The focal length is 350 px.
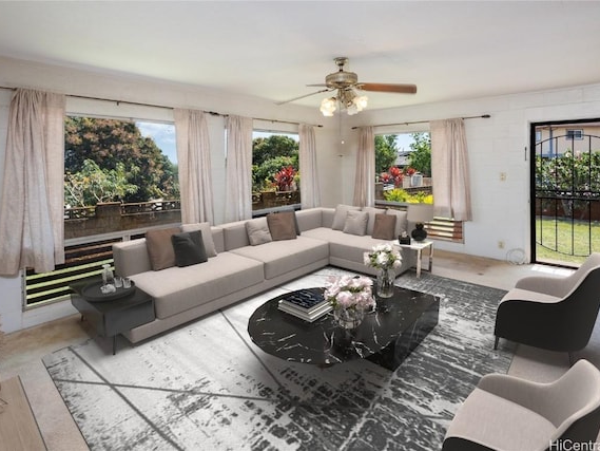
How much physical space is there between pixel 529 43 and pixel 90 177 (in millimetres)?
4714

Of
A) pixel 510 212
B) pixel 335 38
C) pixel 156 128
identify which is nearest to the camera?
pixel 335 38

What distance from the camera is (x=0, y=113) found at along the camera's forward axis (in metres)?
3.29

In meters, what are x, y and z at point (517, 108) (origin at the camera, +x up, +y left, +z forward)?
(1.75, -3.26, 5.25)

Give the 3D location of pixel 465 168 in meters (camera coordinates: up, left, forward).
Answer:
(0.93, -2.72, 5.74)

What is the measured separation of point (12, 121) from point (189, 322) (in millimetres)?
2552

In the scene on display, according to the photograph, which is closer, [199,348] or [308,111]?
[199,348]

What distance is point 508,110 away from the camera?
17.5 ft

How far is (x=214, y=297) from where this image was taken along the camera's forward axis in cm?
370

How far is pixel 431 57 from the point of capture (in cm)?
346

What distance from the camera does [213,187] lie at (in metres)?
5.12

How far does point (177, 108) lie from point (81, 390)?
3.42m

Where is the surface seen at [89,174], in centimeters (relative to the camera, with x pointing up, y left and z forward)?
(59, 247, 408)

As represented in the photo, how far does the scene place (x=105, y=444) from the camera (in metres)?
2.04

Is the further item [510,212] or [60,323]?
[510,212]

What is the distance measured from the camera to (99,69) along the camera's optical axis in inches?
145

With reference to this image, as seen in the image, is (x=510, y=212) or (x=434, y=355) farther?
(x=510, y=212)

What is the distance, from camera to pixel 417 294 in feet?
11.1

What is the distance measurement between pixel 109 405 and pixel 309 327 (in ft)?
4.86

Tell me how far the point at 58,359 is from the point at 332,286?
7.91ft

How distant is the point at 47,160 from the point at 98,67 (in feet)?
3.57

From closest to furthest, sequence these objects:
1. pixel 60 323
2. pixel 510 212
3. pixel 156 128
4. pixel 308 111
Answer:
pixel 60 323 < pixel 156 128 < pixel 510 212 < pixel 308 111

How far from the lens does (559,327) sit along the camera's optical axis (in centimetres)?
265
